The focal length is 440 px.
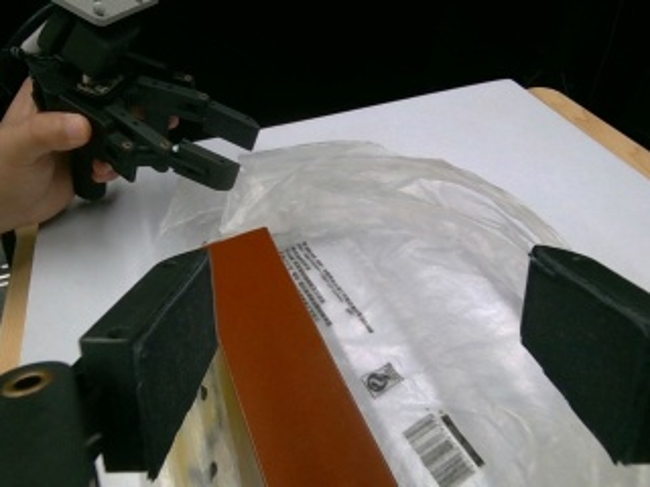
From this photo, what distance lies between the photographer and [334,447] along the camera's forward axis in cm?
18.2

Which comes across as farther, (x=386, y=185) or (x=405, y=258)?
(x=405, y=258)

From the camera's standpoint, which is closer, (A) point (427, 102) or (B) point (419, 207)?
(B) point (419, 207)

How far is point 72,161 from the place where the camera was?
0.34 m

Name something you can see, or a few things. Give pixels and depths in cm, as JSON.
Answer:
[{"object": "bag", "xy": [411, 264], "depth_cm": 31.8}, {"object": "brown box", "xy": [289, 374], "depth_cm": 20.5}]

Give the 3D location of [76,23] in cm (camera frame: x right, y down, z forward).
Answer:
(-14.5, -12.8, 25.8)

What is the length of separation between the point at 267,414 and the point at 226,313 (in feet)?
0.20

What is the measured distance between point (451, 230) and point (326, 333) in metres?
0.10

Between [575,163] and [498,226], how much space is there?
21.6 cm

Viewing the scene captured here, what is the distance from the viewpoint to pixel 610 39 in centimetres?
119.8

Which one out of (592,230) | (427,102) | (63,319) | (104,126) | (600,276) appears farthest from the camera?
(427,102)

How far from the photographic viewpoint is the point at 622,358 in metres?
0.07

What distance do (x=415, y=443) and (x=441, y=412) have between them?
2.3 cm

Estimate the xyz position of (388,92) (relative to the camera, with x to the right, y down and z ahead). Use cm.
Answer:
(19.3, -45.4, 132.1)

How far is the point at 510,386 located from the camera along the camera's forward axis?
10.04 inches

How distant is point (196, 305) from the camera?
0.277 ft

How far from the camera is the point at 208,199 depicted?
303mm

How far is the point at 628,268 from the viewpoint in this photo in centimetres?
31.4
